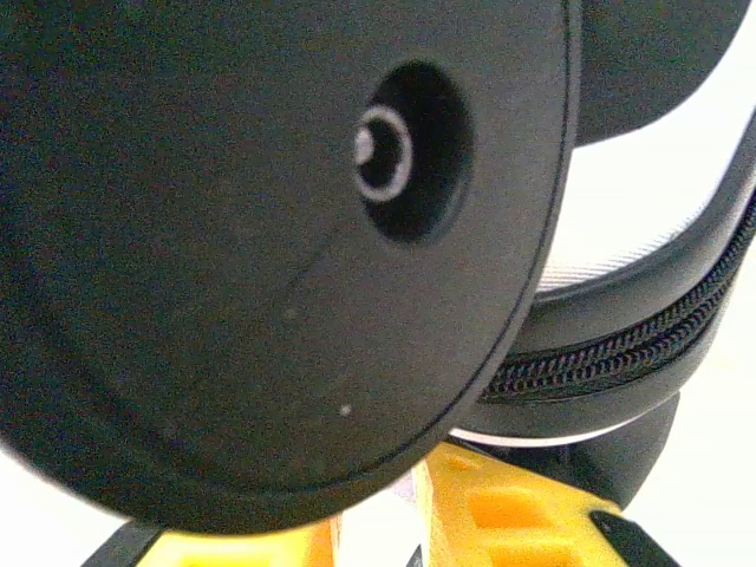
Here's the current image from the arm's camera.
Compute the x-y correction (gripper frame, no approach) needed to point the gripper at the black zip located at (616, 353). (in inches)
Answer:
Right 1.9in; up 0.8in
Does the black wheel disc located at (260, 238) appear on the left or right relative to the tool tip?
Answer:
Left
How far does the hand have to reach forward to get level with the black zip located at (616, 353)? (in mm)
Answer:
Approximately 9mm
